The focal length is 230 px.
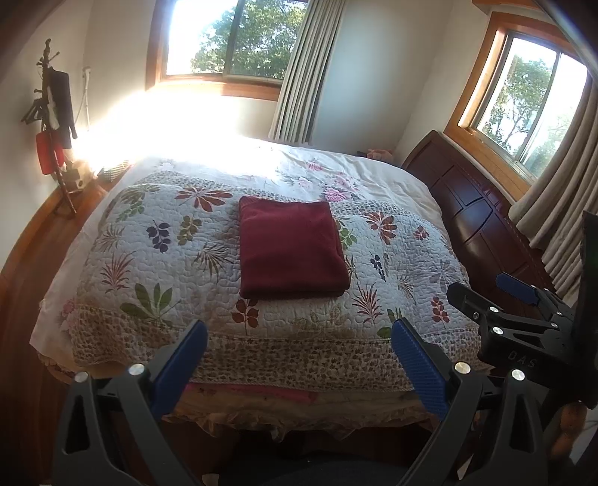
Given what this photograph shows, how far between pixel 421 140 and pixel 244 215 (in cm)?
198.6

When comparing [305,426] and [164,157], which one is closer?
[305,426]

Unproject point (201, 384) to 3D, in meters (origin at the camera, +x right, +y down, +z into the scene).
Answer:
(-0.253, 0.335, 0.489)

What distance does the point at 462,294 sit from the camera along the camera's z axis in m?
0.138

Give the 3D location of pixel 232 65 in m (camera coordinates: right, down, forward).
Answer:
(-0.629, -1.783, 1.542)

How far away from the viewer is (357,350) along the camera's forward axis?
1.667 feet

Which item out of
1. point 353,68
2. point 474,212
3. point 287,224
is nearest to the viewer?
point 287,224

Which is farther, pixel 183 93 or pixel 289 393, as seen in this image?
pixel 183 93

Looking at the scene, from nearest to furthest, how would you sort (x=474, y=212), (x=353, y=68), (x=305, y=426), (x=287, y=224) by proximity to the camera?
(x=287, y=224) → (x=305, y=426) → (x=474, y=212) → (x=353, y=68)

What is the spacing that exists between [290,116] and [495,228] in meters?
1.815

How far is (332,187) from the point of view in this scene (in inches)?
48.24

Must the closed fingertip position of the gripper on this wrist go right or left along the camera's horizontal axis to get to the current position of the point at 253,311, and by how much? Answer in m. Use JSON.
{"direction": "left", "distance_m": 0.096}

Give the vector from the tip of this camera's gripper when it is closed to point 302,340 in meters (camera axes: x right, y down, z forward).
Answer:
(0.009, 0.155, 0.356)

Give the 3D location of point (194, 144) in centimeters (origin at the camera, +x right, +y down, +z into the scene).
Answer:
(-72.6, -76.9, 135.1)

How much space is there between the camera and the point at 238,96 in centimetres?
170.6

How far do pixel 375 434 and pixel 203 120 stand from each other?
2765 millimetres

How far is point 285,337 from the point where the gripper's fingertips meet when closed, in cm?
37.3

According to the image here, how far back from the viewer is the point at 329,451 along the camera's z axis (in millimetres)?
806

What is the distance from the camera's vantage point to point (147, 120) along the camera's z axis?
1665 millimetres

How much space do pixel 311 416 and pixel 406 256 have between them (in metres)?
0.633

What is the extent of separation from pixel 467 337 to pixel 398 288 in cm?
29.6

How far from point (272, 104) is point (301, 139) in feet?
1.466

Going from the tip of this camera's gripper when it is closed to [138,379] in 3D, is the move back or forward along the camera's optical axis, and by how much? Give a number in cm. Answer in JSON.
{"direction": "back", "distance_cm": 6.4}

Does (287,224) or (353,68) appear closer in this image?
(287,224)

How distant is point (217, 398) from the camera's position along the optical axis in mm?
528

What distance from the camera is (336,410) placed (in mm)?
591

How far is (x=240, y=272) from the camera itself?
0.521m
